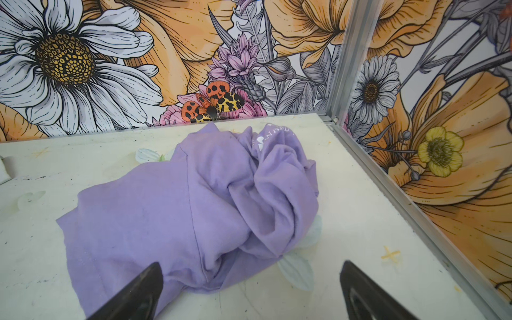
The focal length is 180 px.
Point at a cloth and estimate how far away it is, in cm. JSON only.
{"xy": [210, 212], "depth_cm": 17.9}
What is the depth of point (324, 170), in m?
0.291
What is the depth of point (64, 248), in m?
0.213
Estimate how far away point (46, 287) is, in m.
0.183
